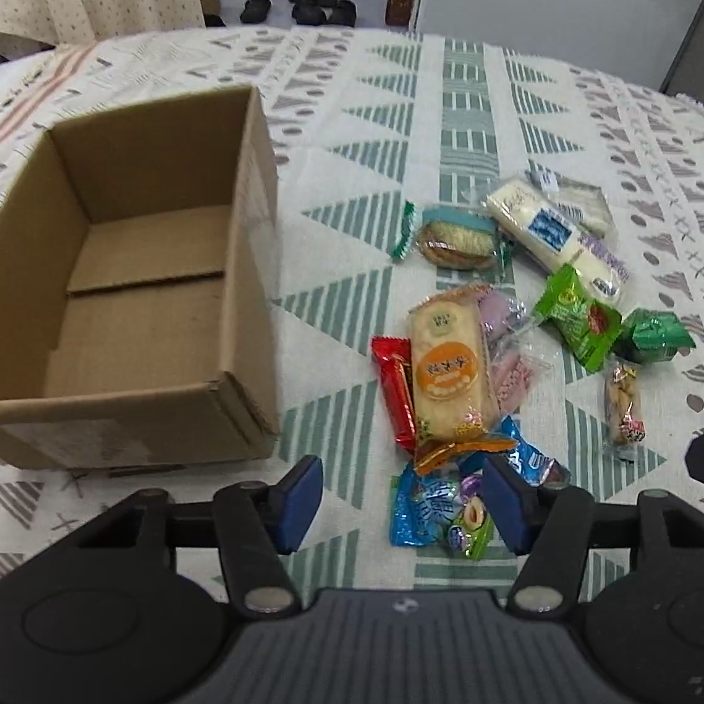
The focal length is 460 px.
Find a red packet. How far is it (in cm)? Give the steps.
Location: (393, 353)
Endpoints: (390, 337), (396, 442)
Apparent size = √((396 − 390)² + (442 − 337)²) = 105 px
Actual size ≈ 5.5 cm
Depth = focal length × actual size ÷ apparent size = 460 × 5.5 ÷ 105 = 24.1 cm
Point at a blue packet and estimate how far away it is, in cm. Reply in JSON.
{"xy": [530, 462], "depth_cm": 21.2}
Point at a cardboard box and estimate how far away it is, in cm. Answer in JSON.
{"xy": [111, 334], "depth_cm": 23.7}
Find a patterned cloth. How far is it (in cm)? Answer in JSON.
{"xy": [376, 119], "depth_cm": 39.2}
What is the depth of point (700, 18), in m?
0.98
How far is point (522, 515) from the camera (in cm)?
9.2
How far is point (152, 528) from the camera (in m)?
0.08
